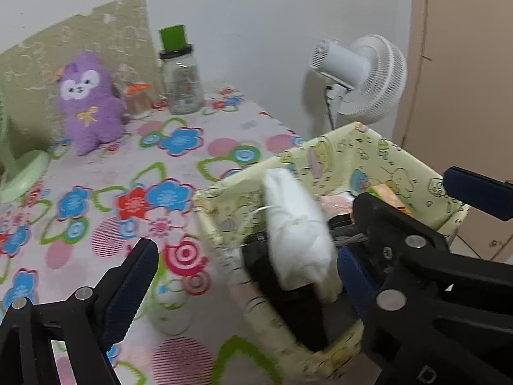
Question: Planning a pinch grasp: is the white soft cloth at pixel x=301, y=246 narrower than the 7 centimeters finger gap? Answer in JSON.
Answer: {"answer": true}

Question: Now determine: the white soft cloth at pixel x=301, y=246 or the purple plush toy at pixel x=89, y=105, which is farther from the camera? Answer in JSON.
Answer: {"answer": "purple plush toy"}

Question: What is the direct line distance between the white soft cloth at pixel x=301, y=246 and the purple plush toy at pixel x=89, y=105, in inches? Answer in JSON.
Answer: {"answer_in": 19.0}

